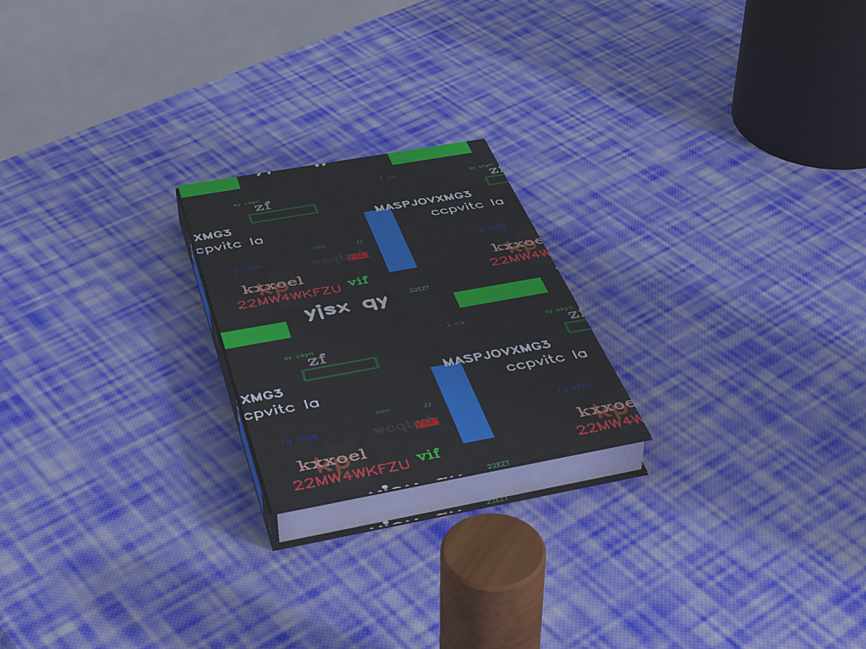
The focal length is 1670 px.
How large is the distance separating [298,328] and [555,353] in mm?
84

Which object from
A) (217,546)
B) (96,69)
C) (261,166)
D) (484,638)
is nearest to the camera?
(484,638)

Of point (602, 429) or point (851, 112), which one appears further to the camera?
point (851, 112)

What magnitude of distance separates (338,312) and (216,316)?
0.131ft

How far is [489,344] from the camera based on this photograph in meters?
0.540

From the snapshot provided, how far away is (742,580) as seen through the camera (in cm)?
48.3

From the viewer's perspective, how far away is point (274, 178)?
24.15 inches

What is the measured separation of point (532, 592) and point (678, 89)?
0.347 metres

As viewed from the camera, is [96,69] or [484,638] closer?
[484,638]

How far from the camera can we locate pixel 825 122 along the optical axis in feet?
2.083

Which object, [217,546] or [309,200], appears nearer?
[217,546]

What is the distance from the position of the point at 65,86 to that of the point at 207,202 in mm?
1405

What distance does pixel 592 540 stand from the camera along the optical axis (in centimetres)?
49.5

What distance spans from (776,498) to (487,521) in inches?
5.45

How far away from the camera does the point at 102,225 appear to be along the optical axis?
2.026ft

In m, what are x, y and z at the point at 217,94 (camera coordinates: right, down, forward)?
(-0.089, -0.095, 0.689)

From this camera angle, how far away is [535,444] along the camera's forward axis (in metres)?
0.504

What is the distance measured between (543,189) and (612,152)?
38 millimetres

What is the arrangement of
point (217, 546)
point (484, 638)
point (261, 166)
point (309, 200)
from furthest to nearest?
1. point (261, 166)
2. point (309, 200)
3. point (217, 546)
4. point (484, 638)

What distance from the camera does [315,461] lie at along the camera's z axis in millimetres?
498

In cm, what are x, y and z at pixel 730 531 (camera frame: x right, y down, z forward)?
(8.9, 6.2, 49.8)

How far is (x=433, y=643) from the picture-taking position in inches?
18.28

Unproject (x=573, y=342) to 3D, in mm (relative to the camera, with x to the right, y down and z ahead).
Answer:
(46, 6, 541)
